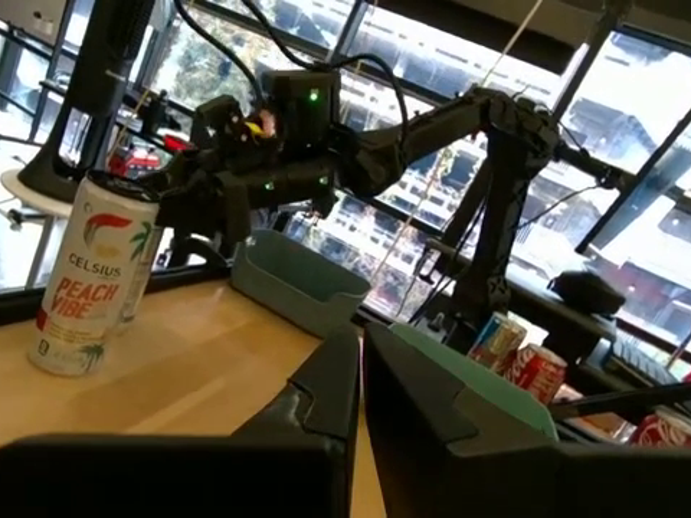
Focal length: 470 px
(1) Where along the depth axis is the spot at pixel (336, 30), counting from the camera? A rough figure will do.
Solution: ~3522mm.
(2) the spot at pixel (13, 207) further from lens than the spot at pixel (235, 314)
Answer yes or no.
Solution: Yes.
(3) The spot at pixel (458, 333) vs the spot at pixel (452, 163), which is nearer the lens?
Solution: The spot at pixel (458, 333).
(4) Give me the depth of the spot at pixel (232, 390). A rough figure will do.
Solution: ~441mm.
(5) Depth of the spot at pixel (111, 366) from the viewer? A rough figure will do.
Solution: ~386mm.
